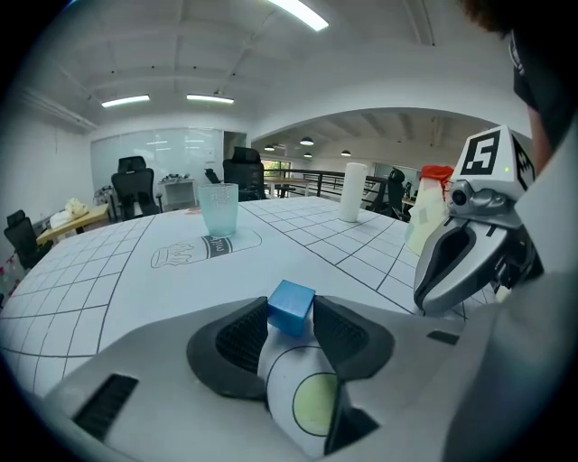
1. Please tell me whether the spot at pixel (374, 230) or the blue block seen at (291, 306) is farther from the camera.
It would be the spot at pixel (374, 230).
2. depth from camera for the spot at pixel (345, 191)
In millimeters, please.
371 mm or so.
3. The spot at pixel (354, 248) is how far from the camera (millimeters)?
Close to 235 mm.
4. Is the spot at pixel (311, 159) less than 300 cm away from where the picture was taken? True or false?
false
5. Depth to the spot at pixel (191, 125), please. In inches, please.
The spot at pixel (191, 125) sits about 111.6 in away.
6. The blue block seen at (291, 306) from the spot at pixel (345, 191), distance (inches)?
The distance is about 14.0 in.
